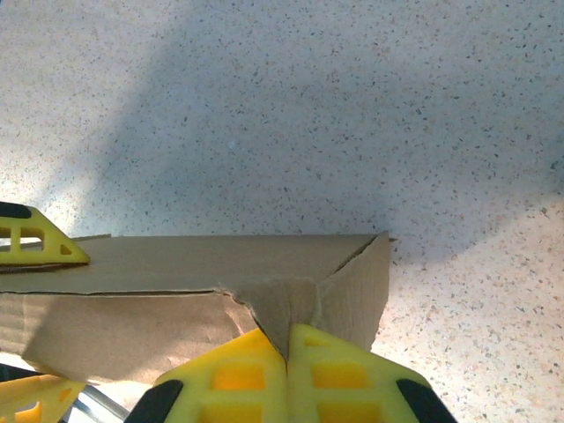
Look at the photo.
The picture puts pixel 167,200 at a depth of 35.0cm.
Pixel 483,390 has a depth from the camera of 23.3cm.
Measured from the camera, the closer of pixel 423,69 and pixel 96,98 is pixel 423,69.
